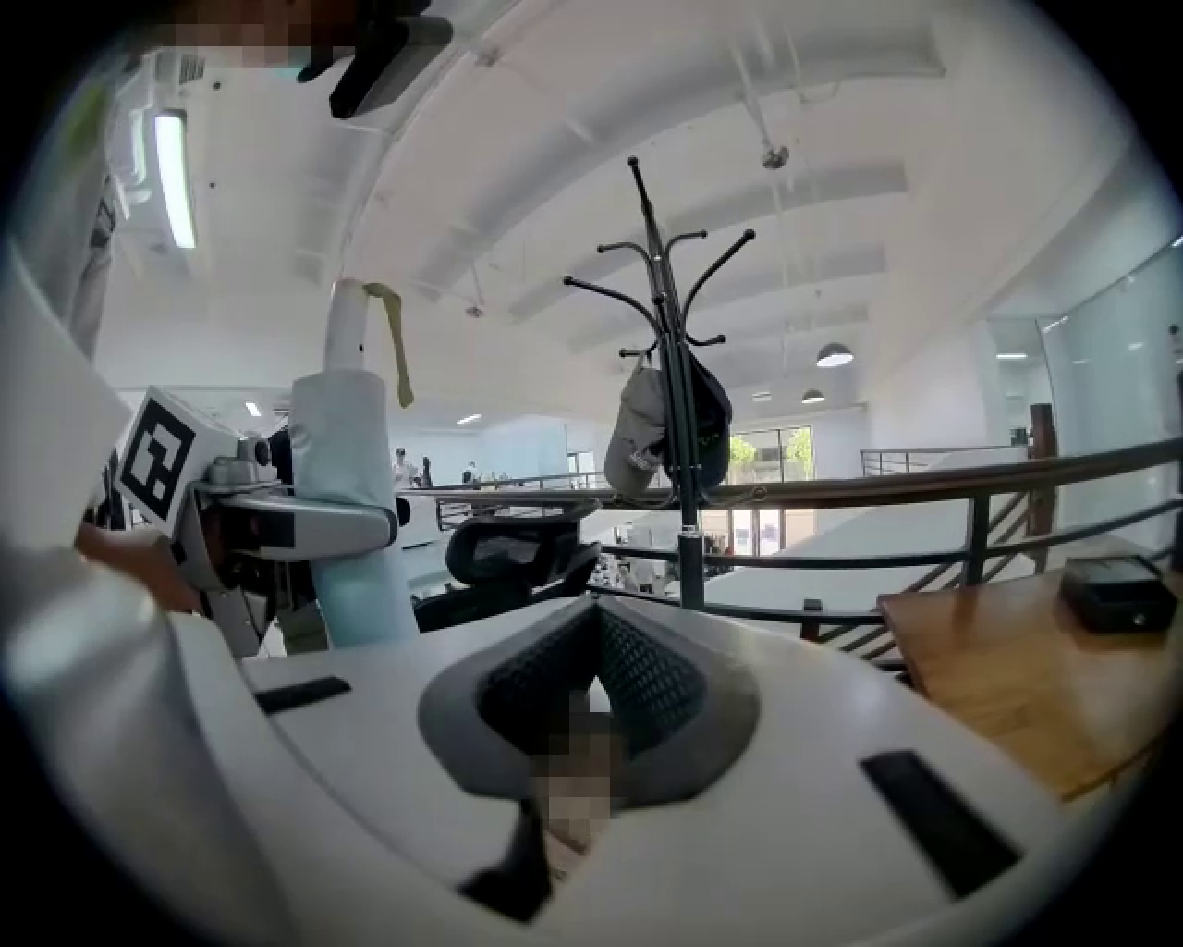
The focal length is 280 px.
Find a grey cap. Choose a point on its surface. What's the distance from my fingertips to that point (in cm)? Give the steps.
Where the fingertips would meet: at (576, 601), depth ≈ 10.7 cm
Grey cap: at (638, 439), depth ≈ 58.2 cm
Ahead = object depth - fingertip depth = 58.2 - 10.7 = 47.5 cm
Right of the fingertips ≈ 10.1 cm
Down from the fingertips ≈ -11.7 cm
Distance = sqrt(ahead^2 + right^2 + down^2) = sqrt(47.5^2 + 10.1^2 + (-11.7)^2) = 50.0 cm
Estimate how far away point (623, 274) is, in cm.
333.5
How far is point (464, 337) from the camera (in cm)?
412.8
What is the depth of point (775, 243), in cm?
250.2
